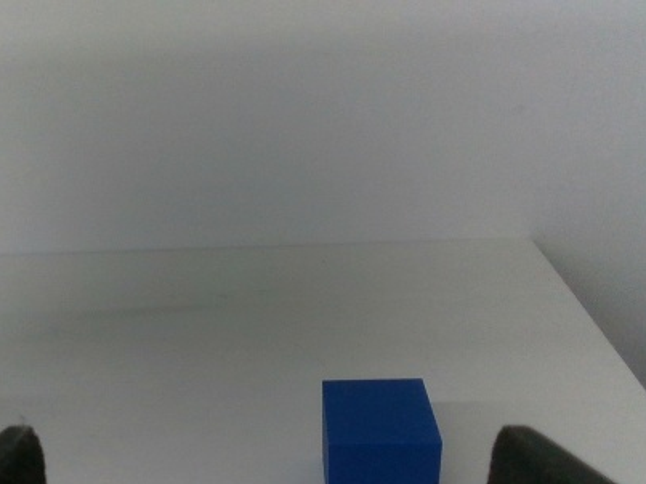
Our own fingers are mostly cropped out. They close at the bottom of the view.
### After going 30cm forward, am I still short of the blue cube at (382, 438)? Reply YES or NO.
NO.

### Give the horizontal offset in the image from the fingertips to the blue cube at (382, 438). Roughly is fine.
For the blue cube at (382, 438): 6cm to the right.

